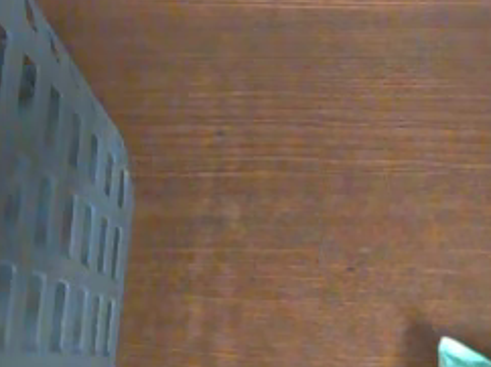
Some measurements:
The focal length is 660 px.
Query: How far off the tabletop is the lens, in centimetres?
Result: Around 36.3 cm
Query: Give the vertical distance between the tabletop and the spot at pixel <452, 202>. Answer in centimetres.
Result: Around 0.0 cm
